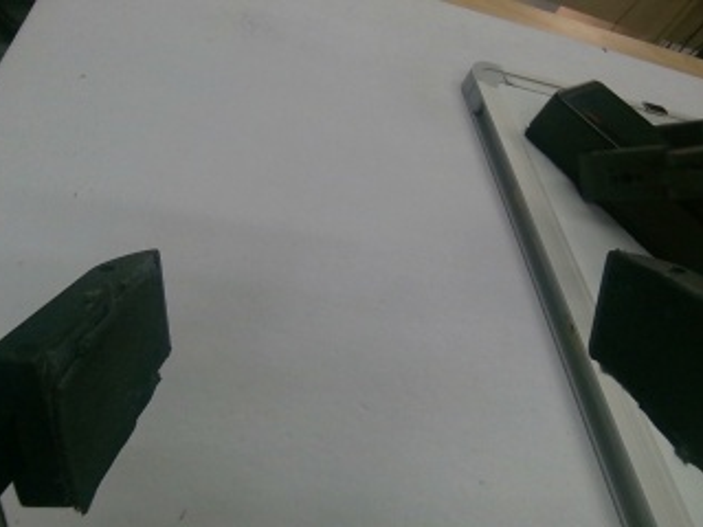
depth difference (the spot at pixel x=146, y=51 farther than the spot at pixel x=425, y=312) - 3.8 centimetres
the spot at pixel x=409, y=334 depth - 18.0 centimetres
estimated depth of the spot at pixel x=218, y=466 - 13.2 centimetres
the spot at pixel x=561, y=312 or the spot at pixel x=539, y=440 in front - the spot at pixel x=539, y=440
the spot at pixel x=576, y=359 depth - 19.4 centimetres
